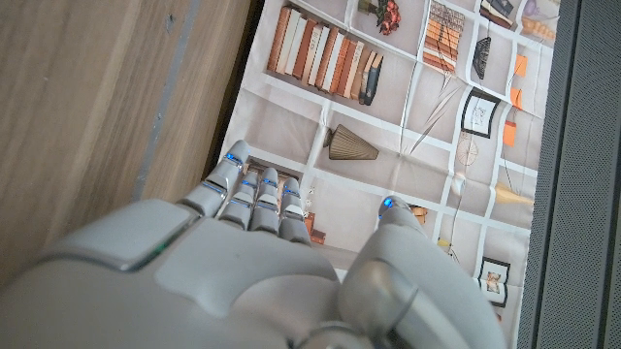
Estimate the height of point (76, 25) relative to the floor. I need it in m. Its height is 0.000 m.
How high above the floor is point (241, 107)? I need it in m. It's 0.040 m up.
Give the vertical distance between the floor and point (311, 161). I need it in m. It's 0.212 m up.
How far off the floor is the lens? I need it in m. The camera is at 0.123 m.
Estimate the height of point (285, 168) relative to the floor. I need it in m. Its height is 0.158 m.
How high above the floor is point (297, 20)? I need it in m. Its height is 0.102 m.
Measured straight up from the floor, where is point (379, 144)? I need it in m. It's 0.360 m up.
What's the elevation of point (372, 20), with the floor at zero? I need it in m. Its height is 0.270 m.
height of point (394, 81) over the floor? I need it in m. It's 0.359 m up.
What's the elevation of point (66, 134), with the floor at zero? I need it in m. It's 0.000 m up.
